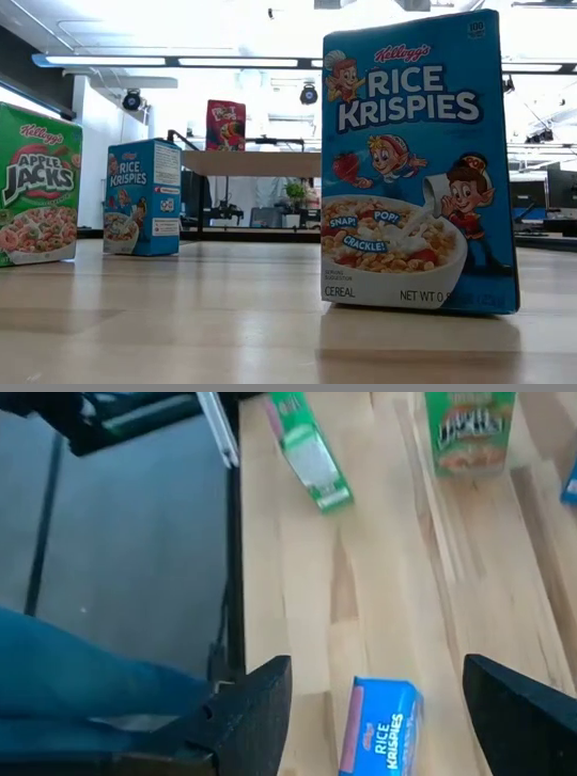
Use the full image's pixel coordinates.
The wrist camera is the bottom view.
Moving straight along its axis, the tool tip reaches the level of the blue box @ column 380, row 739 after 0.10 m.
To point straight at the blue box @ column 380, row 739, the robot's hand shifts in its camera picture down.
